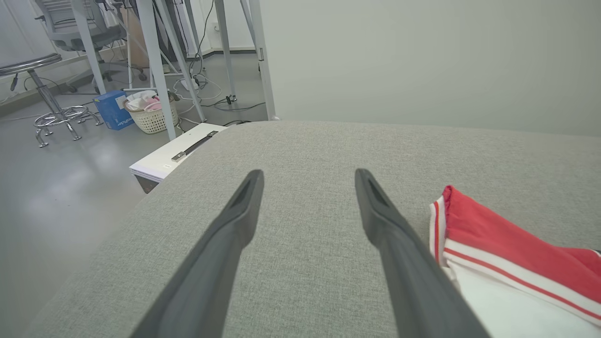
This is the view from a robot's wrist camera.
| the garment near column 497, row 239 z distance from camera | 7.4 inches |
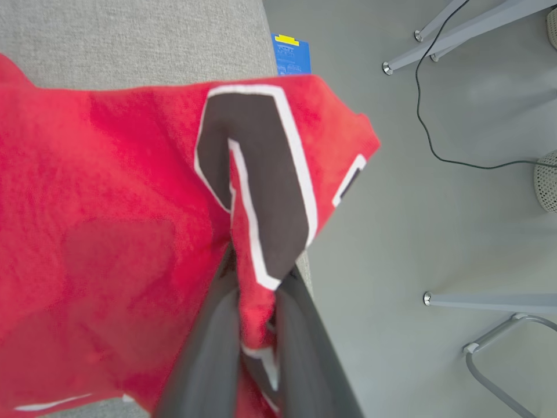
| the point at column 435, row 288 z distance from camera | 44.2 inches |
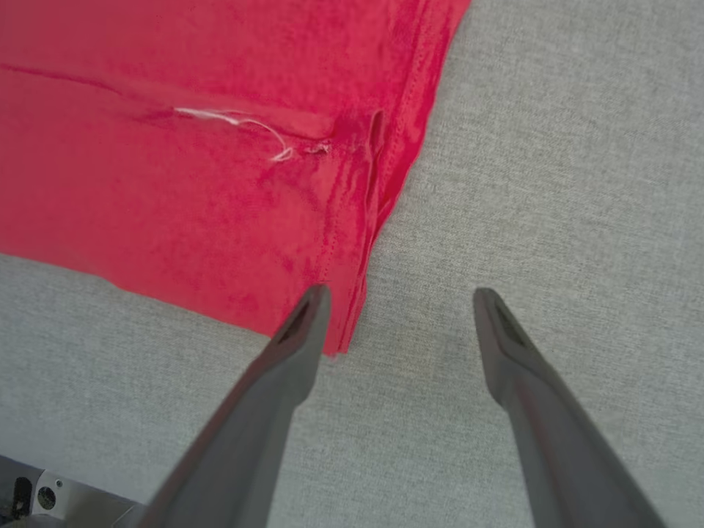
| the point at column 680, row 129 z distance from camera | 5.6 inches |
